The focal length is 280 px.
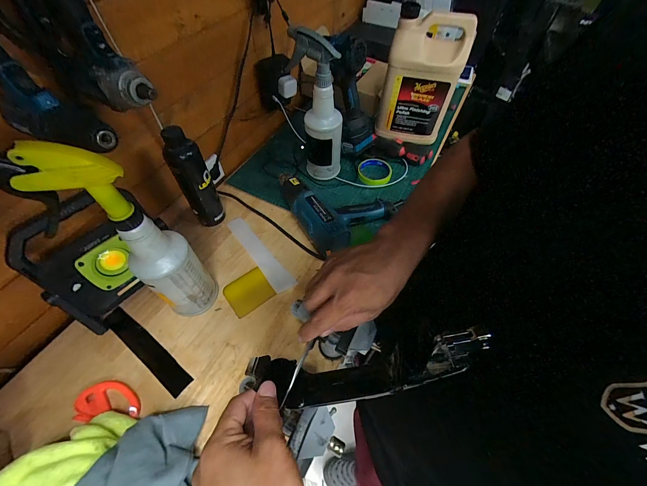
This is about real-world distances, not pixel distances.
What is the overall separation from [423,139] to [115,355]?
842mm

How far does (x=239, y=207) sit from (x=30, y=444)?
503 millimetres

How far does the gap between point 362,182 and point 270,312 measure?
1.261 feet

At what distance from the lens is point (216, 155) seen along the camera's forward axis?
699 millimetres

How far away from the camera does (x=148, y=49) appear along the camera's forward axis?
50.6 centimetres

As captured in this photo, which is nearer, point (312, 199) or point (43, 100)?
point (43, 100)

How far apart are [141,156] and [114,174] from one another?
0.980 ft

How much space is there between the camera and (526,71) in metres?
1.565

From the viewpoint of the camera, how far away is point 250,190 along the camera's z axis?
685mm

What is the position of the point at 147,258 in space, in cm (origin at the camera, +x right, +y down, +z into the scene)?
(-24.1, 2.1, 38.2)

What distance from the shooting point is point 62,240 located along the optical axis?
1.353 feet

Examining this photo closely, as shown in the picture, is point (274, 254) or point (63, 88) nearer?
point (63, 88)

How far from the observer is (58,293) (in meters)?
0.427

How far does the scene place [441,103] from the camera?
683 mm

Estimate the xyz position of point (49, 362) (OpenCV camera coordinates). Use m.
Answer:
(-0.460, 0.201, 0.469)

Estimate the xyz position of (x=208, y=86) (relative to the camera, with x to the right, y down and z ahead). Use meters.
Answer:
(-0.255, -0.348, 0.620)

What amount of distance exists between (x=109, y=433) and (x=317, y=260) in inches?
16.10

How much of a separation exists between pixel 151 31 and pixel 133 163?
230 millimetres

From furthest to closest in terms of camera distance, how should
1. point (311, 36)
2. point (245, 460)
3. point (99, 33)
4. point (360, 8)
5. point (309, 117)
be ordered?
point (360, 8), point (309, 117), point (311, 36), point (99, 33), point (245, 460)

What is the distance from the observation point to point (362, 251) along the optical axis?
0.991ft

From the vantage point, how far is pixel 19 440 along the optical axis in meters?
0.399

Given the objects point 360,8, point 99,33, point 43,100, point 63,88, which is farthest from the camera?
point 360,8

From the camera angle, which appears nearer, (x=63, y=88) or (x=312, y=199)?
(x=63, y=88)
